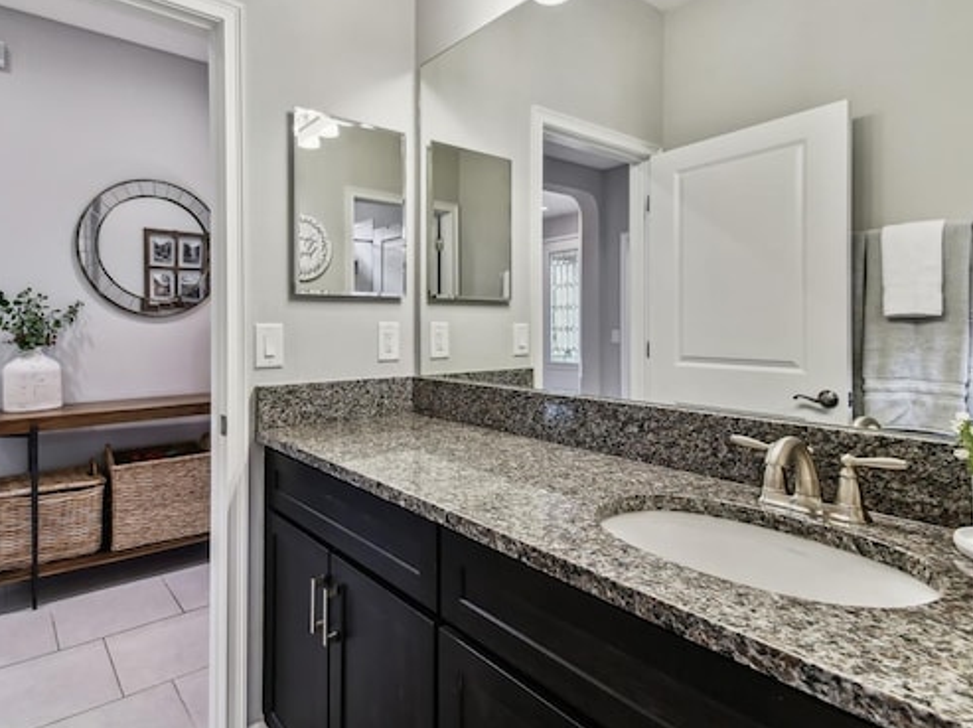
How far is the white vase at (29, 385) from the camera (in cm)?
254.5
